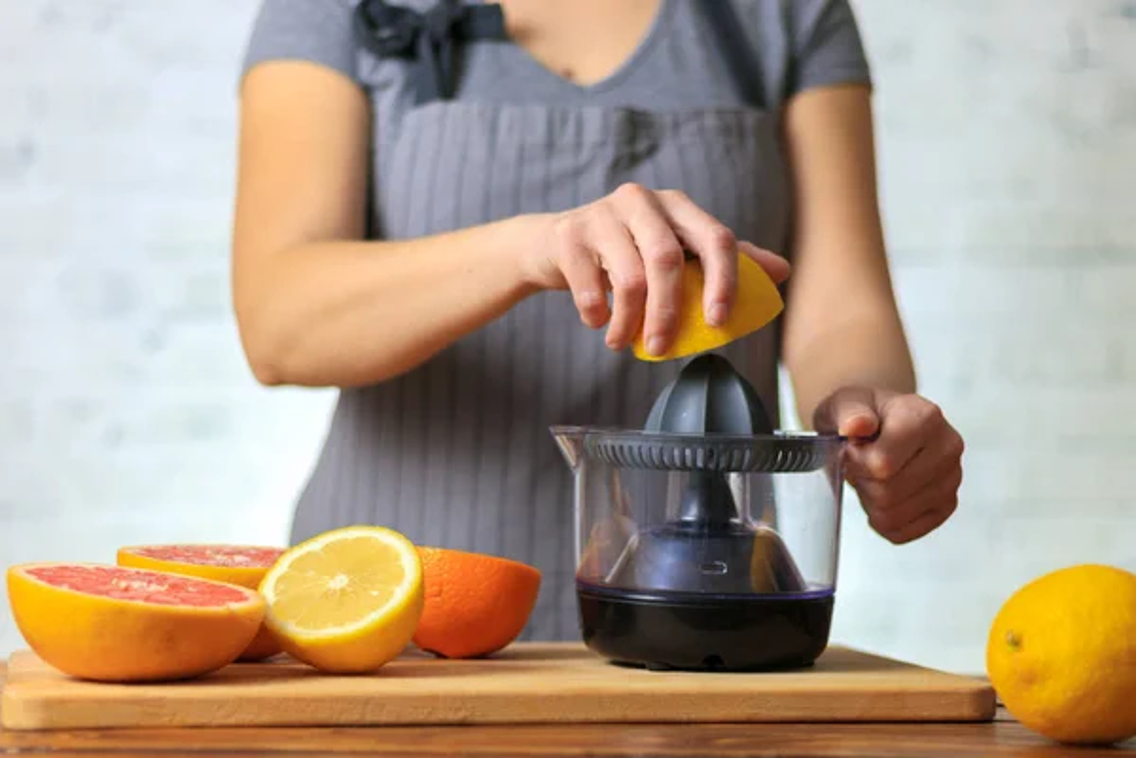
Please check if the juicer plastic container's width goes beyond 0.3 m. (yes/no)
no

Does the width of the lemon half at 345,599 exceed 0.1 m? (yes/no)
no

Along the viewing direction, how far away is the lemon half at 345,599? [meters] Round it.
around 1.2 m

